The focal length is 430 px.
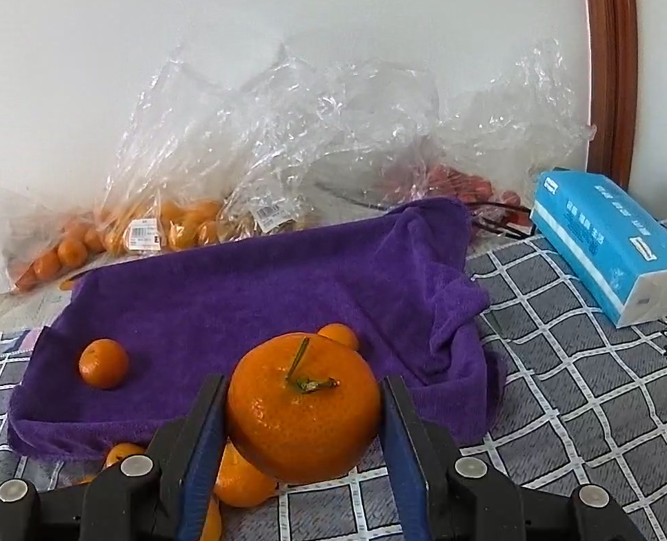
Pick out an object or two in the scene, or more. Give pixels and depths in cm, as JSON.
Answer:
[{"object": "big stemmed mandarin", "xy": [303, 407], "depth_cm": 9.9}, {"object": "checked cloth", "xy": [641, 429], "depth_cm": 20.4}, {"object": "small mandarin", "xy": [103, 362], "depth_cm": 28.6}]

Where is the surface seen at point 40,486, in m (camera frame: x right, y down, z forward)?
(-0.207, 0.155, 0.222)

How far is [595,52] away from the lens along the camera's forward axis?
0.459m

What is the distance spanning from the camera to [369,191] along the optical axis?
0.427m

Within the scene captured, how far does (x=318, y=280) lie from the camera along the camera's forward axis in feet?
1.239

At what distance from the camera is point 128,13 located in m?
0.409

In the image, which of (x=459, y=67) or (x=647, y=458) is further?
(x=459, y=67)

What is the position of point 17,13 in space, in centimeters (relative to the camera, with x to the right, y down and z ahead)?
(-41.4, -35.2, 37.2)

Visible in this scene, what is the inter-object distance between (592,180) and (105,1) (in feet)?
1.902

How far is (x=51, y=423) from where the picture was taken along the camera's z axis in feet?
0.752

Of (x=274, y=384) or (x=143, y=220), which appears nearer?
(x=274, y=384)

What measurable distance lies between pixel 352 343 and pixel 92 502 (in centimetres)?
22.9

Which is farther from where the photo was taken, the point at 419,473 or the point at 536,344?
the point at 536,344

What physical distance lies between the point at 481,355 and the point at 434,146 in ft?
0.848

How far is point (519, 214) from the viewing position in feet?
1.380

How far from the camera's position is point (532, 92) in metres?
0.416

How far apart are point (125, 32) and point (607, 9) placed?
0.630m

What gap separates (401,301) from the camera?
1.123ft
